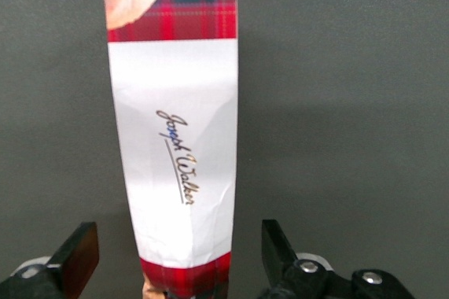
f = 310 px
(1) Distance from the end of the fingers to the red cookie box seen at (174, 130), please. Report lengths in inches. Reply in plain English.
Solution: Distance from the fingertips to the red cookie box seen at (174, 130): 3.5 inches.
